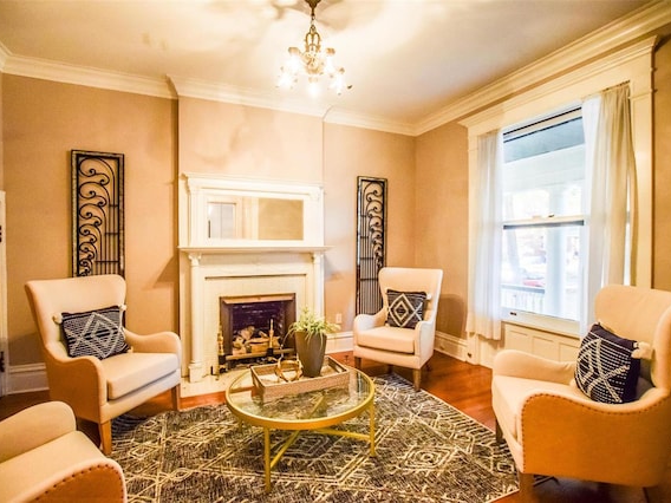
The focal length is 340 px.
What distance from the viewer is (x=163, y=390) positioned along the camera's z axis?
2.47 m

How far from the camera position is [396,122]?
177 inches

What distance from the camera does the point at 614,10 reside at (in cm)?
238

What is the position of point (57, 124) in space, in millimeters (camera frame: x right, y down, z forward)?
(-2507, -1143, 3034)

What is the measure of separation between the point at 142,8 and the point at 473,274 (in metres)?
3.68

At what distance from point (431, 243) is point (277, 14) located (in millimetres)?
3039

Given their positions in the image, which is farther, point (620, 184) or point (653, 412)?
point (620, 184)

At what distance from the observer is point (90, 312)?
249 cm

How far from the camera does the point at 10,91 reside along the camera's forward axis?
289 cm

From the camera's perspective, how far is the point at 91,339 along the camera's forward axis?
94.3 inches

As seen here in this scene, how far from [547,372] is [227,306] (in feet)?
9.14

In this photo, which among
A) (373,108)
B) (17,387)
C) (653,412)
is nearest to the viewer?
(653,412)

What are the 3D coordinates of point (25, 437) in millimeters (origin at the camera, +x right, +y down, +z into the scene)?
(-1281, 768, 1388)

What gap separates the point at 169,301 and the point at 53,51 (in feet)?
7.74

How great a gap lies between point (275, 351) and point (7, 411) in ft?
7.19

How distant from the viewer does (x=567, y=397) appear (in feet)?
5.20

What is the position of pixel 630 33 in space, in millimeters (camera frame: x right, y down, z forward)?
(2077, -1538, 2478)

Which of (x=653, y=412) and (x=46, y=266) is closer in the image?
(x=653, y=412)

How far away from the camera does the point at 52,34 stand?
8.49ft

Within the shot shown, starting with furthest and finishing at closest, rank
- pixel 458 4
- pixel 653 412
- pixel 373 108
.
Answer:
pixel 373 108, pixel 458 4, pixel 653 412

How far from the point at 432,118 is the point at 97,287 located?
13.2 feet

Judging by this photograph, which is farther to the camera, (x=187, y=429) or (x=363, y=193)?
(x=363, y=193)

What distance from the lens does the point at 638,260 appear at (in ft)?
7.97
